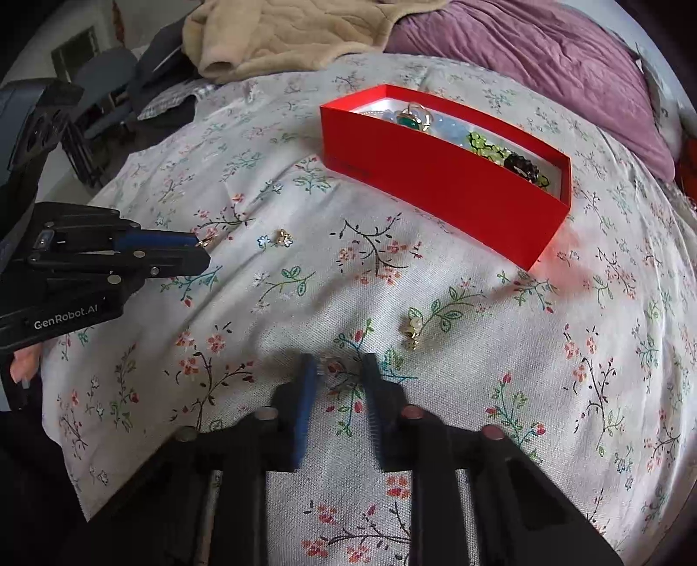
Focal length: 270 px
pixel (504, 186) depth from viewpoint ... 12.1 cm
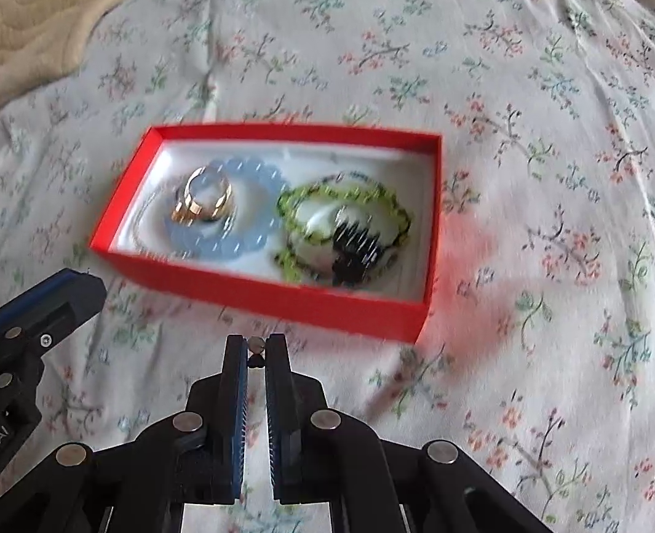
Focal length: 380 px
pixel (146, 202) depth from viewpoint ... 21.3 cm
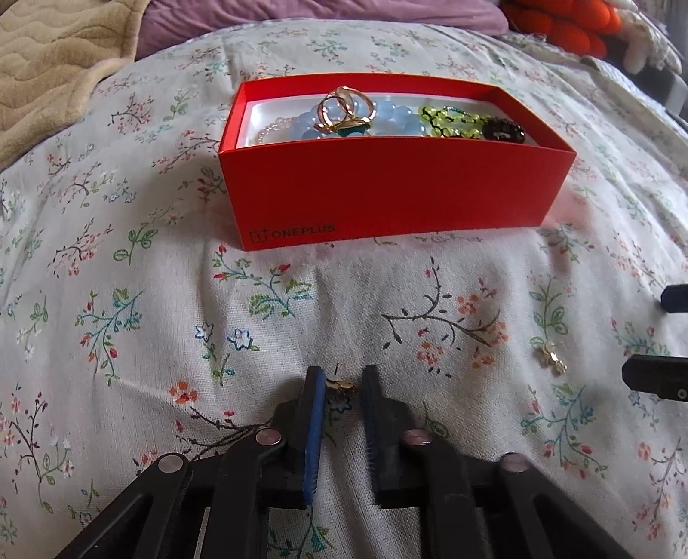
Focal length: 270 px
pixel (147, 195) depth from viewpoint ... 17.2 cm
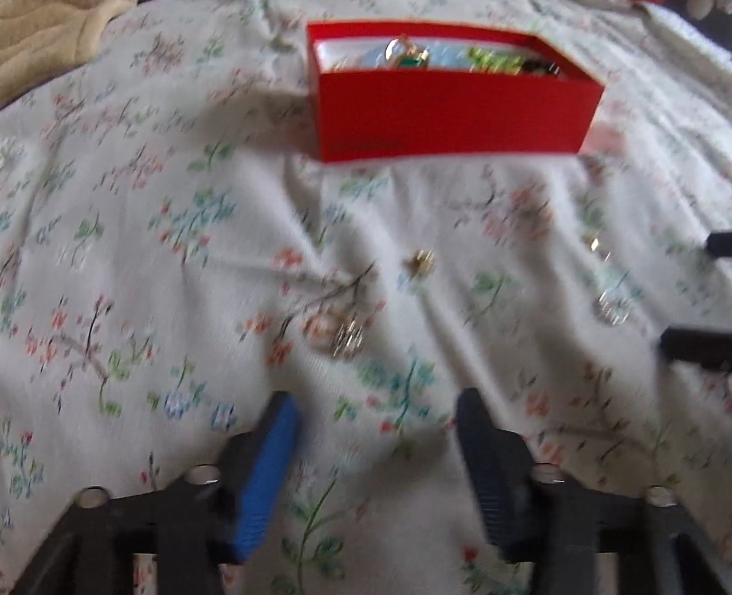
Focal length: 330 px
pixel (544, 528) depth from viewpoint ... 6.0 cm
